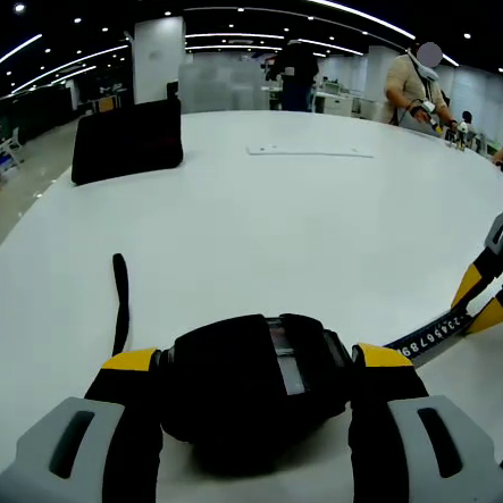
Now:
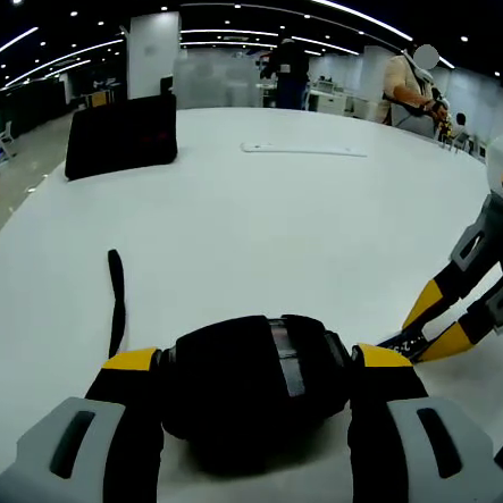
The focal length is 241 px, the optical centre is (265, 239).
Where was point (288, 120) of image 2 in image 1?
[295, 123]
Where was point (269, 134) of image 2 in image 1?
[275, 136]
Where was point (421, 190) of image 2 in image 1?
[429, 189]
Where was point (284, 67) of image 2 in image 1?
[288, 70]
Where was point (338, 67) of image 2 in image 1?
[343, 68]
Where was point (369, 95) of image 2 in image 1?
[375, 96]
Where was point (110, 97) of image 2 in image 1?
[117, 102]
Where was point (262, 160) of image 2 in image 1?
[268, 162]
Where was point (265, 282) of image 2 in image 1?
[270, 284]
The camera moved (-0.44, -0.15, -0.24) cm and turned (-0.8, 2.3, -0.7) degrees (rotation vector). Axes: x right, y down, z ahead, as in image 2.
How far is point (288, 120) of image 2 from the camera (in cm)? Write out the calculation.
Match in image 1: (295, 123)
Lens distortion: too large to triangulate
Depth by eye ≈ 77.7 cm
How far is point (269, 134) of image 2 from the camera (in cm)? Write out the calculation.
Match in image 1: (275, 136)
Lens distortion: too large to triangulate
Depth by eye ≈ 59.7 cm
